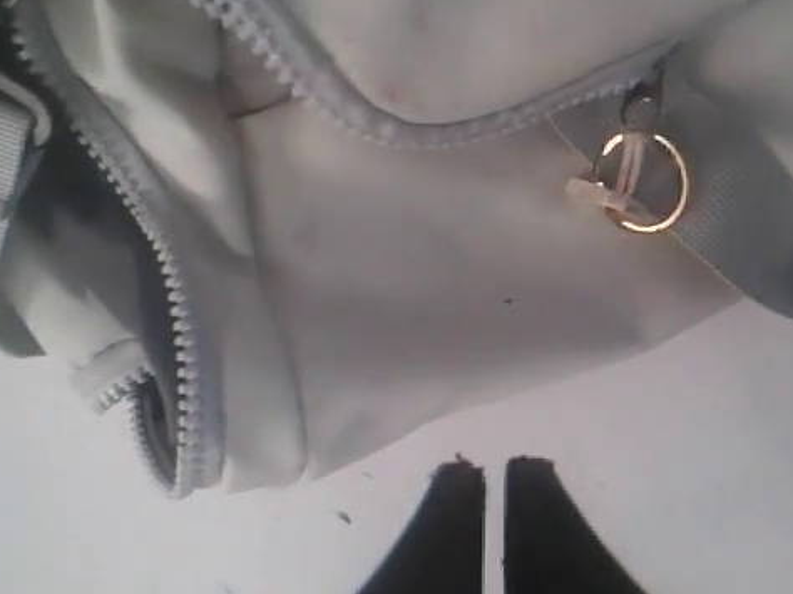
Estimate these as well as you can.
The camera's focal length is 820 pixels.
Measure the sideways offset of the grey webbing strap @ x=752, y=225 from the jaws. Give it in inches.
3.1 in to the right.

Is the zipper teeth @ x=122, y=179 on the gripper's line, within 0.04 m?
No.

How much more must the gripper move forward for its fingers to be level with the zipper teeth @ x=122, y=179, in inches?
About 3.6 in.

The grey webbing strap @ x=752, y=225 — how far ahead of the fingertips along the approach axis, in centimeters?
About 13.3 cm.

